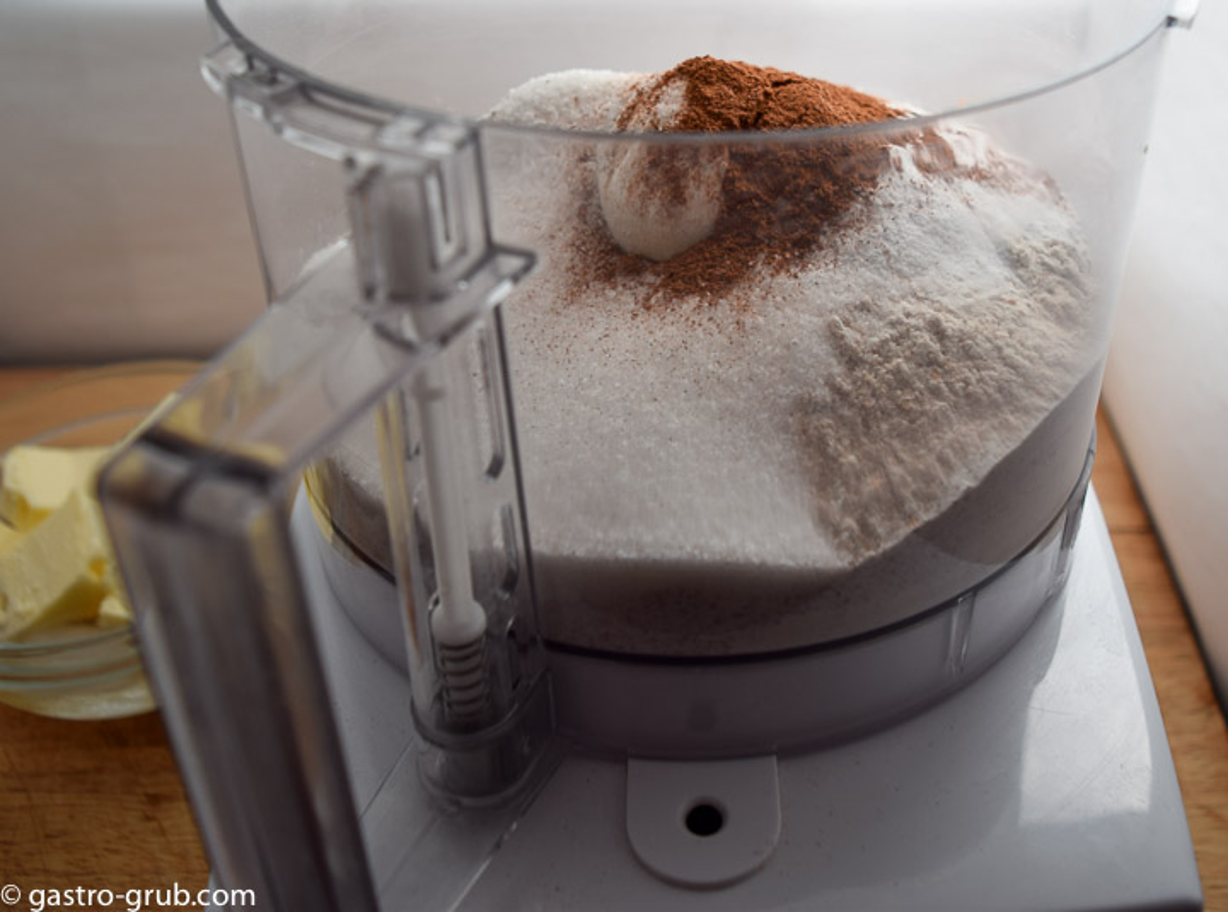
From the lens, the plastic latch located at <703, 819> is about 455 mm away.
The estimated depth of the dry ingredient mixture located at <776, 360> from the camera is 423 mm.
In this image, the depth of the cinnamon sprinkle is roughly 400 mm.
